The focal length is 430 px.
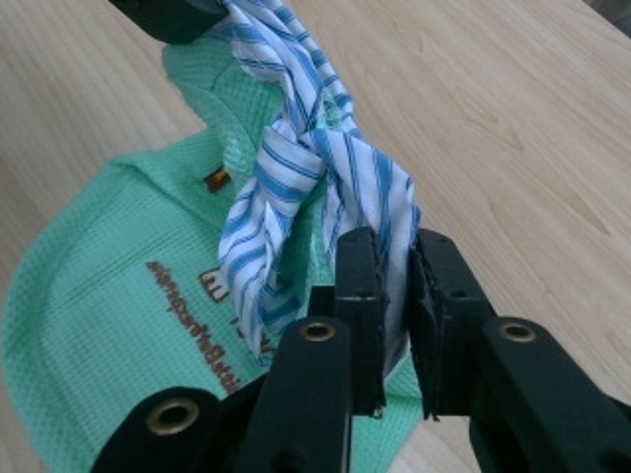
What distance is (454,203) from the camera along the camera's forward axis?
0.233 m

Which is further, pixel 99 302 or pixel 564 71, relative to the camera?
pixel 564 71

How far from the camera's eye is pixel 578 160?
26.0 cm

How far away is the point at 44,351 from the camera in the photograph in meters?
0.175

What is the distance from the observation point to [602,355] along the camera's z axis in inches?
7.84

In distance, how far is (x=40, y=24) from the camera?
0.262 metres

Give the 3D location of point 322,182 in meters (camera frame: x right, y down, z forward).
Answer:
(0.002, -0.013, 0.103)

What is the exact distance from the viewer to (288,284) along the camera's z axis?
11.6cm

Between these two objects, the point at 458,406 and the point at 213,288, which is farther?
the point at 213,288

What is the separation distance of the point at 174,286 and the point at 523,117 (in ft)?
0.780

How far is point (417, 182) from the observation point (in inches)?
9.34

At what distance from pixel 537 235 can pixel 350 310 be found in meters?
0.198

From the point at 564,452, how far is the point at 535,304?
187 millimetres

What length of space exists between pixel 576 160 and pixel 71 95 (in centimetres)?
29.8

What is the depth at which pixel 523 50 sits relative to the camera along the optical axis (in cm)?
30.7

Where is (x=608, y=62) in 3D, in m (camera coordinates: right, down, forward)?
(0.229, -0.137, 0.313)

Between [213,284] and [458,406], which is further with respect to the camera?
[213,284]

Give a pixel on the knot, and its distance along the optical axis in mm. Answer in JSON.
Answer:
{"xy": [302, 156], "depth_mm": 98}
